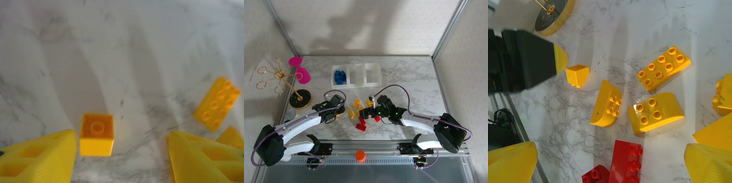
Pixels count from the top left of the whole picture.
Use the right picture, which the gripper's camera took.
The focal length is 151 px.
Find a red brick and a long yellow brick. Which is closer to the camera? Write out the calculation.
Red brick: pixel (626, 165), depth ≈ 15.4 cm
Long yellow brick: pixel (663, 68), depth ≈ 19.3 cm
Comparison: 15.4 < 19.3
Closer: red brick
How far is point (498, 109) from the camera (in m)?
0.45
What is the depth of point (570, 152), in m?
0.24
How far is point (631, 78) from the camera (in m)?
0.23
